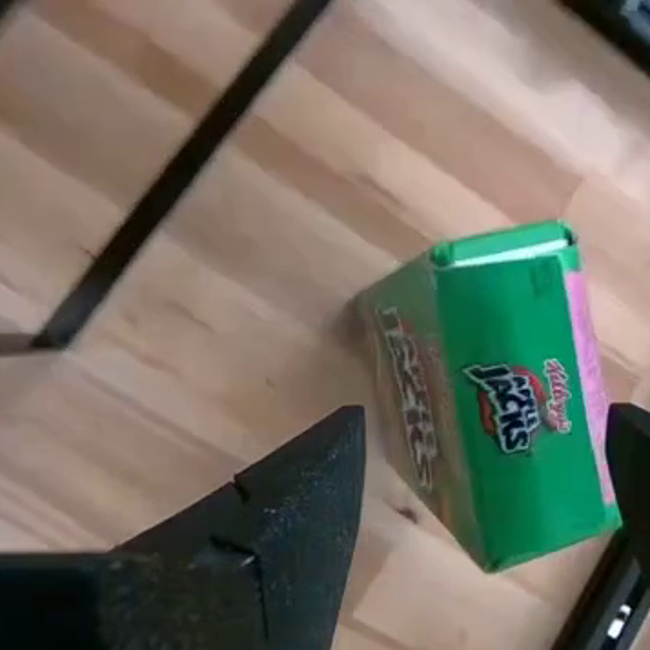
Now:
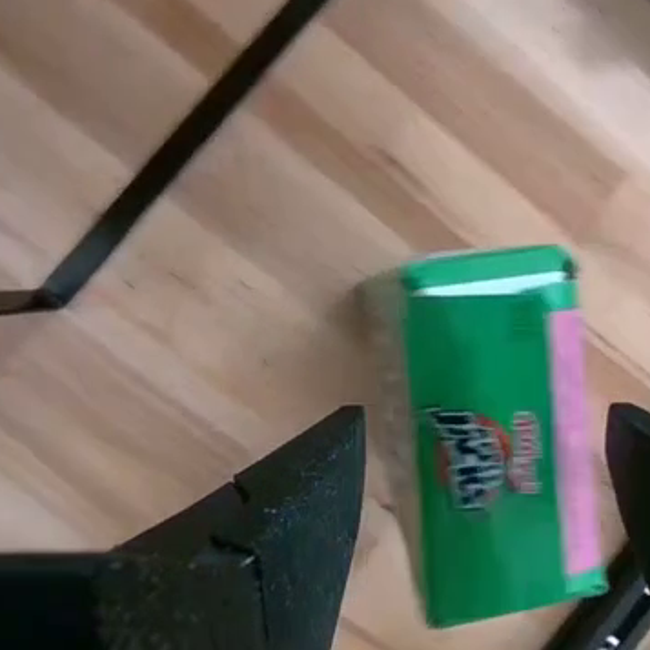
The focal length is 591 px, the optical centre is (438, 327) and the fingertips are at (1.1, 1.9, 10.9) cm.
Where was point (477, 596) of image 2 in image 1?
[530, 533]
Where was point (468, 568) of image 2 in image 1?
[520, 508]
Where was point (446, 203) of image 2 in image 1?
[426, 218]
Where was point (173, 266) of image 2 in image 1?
[171, 298]
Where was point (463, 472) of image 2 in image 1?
[506, 418]
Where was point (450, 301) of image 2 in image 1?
[478, 269]
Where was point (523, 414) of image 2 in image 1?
[552, 361]
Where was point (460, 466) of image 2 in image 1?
[503, 413]
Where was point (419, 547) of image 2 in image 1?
[470, 500]
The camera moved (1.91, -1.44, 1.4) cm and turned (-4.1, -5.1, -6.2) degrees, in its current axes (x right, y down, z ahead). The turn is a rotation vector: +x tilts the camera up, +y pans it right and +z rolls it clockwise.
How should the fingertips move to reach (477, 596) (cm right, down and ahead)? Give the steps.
Same point in image 1: (530, 533)
Lens distortion: small
With the camera's turn undone = (530, 533) rotated by (4.1, 5.1, 6.2) degrees = (561, 501)
Parallax in y = 501 − 596 = -95 px
Pixels from centre = 501 − 327 = 174 px
Depth = (focal length × move down − pixels from centre × move ahead) / parallax = (591 × (-1.44) − 174 × 1.4) / (-95) = (-851.04 − 243.6) / (-95) = -1094.64 / (-95) = 11.5 cm
Right of the camera = (x − centre x) × depth / focal length = (477 − 438) × 11.5 / 591 = 0.8 cm
Down from the camera = (y − centre y) × depth / focal length = (596 − 327) × 11.5 / 591 = 5.2 cm
From the fingertips = (right, down, depth) − fingertips = (0.8, 5.2, 11.5) − (1.1, 1.9, 10.9) = (-0.3, 3.3, 0.6) cm
Would the fingertips close on that exact spot? no
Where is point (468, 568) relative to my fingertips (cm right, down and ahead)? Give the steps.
Same point in image 1: (520, 508)
Lens distortion: small
With the camera's turn undone = (520, 508) rotated by (4.1, 5.1, 6.2) degrees = (554, 476)
Parallax in y = 476 − 568 = -92 px
Pixels from centre = 476 − 327 = 149 px
Depth = (focal length × move down − pixels from centre × move ahead) / parallax = (591 × (-1.44) − 149 × 1.4) / (-92) = (-851.04 − 208.6) / (-92) = -1059.64 / (-92) = 11.5 cm
Right of the camera = (x − centre x) × depth / focal length = (468 − 438) × 11.5 / 591 = 0.6 cm
Down from the camera = (y − centre y) × depth / focal length = (568 − 327) × 11.5 / 591 = 4.7 cm
From the fingertips = (right, down, depth) − fingertips = (0.6, 4.7, 11.5) − (1.1, 1.9, 10.9) = (-0.5, 2.8, 0.6) cm
Would the fingertips close on that exact spot? no
